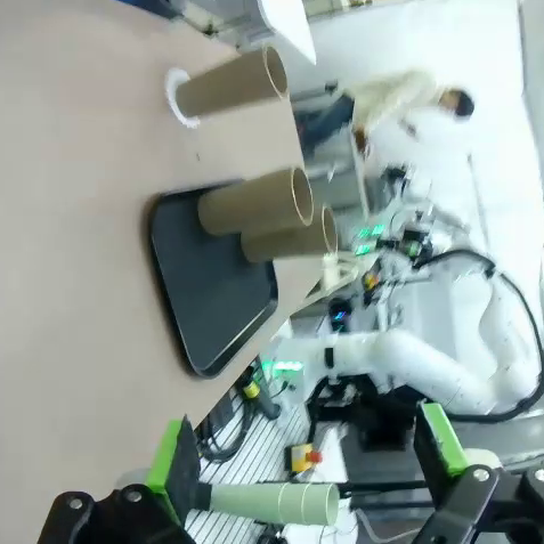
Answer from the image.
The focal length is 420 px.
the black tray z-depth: 63 cm.
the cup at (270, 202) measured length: 17 cm.
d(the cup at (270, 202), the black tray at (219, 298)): 18 cm.
